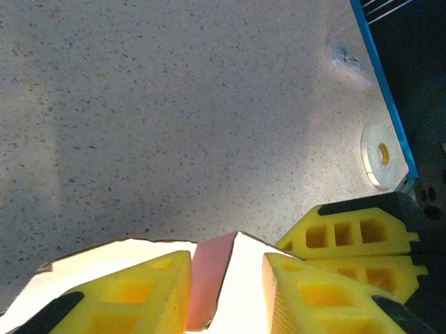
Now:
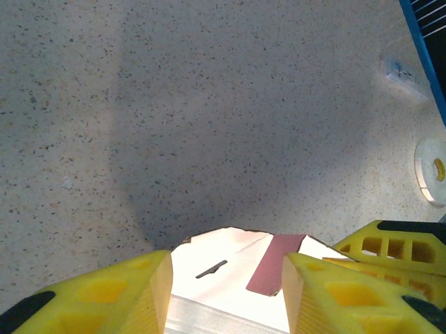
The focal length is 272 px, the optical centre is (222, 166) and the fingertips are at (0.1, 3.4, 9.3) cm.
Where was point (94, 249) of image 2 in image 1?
out of view
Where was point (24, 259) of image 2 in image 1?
out of view
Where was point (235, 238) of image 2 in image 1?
[138, 252]
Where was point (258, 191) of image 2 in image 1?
[196, 184]
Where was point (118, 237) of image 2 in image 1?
[19, 248]
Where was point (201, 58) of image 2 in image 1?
[125, 36]
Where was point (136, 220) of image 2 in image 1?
[45, 226]
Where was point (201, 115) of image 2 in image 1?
[126, 102]
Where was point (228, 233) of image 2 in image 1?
[125, 247]
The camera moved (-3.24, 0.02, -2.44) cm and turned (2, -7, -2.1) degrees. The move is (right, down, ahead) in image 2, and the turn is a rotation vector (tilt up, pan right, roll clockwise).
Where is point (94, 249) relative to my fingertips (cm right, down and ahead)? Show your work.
Match in image 1: out of view, so can't triangulate
Depth ~ 21.7 cm
Right of the camera ~ -10.4 cm
Down from the camera ~ 6.7 cm
From the fingertips = (right, down, depth) - fingertips = (-10.4, 6.7, 21.7) - (0.1, 3.4, 9.3) = (-10.5, 3.3, 12.4) cm
Would closing now pinch that exact spot? no
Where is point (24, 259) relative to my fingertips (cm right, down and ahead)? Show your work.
Match in image 1: out of view, so can't triangulate
Depth ~ 19.5 cm
Right of the camera ~ -14.5 cm
Down from the camera ~ 6.8 cm
From the fingertips = (right, down, depth) - fingertips = (-14.5, 6.8, 19.5) - (0.1, 3.4, 9.3) = (-14.6, 3.4, 10.2) cm
Would closing now pinch that exact spot? no
